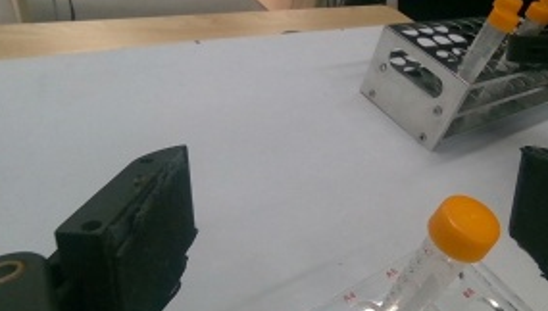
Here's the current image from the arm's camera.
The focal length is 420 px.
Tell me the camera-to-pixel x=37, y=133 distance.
Approx. 11.8 inches
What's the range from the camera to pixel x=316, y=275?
Approx. 9.8 inches
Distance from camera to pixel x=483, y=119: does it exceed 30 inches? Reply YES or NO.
NO
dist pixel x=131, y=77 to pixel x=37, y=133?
Approx. 3.8 inches
